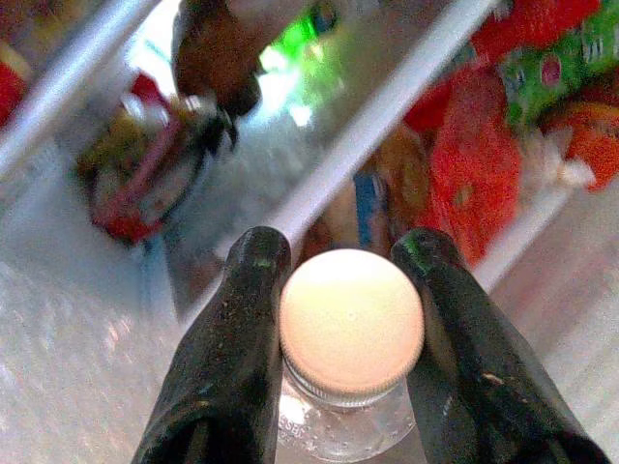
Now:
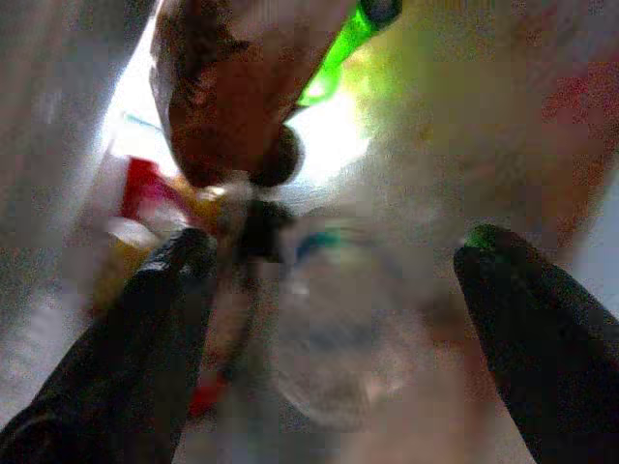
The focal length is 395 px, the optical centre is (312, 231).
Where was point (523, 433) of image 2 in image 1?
on the gripper
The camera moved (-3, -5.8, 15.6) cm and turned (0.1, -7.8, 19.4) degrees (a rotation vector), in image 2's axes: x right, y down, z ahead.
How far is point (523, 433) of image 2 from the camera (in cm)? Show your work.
Match in image 1: it moves with the camera, so can't triangulate
Estimated depth: about 7.8 cm
